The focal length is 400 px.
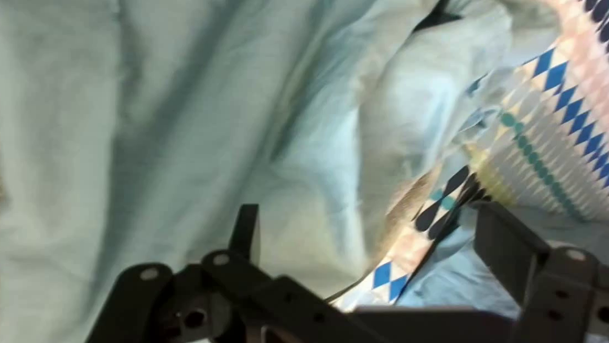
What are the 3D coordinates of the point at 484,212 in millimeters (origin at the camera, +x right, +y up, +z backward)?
(68, -15, -156)

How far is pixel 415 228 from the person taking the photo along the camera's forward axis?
450 millimetres

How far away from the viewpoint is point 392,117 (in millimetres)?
267

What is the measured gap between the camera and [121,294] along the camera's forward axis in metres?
0.10

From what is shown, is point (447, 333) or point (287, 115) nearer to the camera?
point (447, 333)

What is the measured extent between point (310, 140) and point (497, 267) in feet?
0.42

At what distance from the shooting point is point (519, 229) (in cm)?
13.5

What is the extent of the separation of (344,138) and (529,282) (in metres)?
0.13

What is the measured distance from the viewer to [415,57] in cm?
25.9

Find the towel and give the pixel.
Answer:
[187,129]

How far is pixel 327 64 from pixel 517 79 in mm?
326

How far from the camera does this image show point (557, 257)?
0.386 feet

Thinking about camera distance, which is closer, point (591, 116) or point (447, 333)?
point (447, 333)

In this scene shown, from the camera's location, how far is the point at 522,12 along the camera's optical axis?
0.29 metres

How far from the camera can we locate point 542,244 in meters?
0.13

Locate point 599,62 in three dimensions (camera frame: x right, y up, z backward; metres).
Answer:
(0.368, 0.136, -0.513)

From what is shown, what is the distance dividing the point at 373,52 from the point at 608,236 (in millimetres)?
573

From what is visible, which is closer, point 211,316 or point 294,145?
point 211,316
